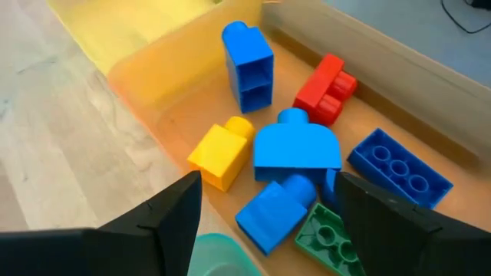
(1) the green brick at <323, 240> relative to the jaws, all three axes please
Tell me briefly.
Solution: About 0.041 metres to the right, 0.067 metres down and 0.036 metres forward.
(2) Please check if the fingers are aligned to the yellow brick at <220, 154> within 0.022 metres.
Solution: No.
(3) Should the end effector go left or right so it's aligned with the blue brick at <384, 162>? Tell me briefly.
Solution: Right, I think.
(4) How far past the fingertips, in the pointing direction, is the blue brick at <384, 162>? Tell me briefly.
Solution: I'd say 0.076 metres.
(5) Say the depth of the yellow brick at <220, 154>. Tell me briefly.
Solution: It's 0.189 metres away.
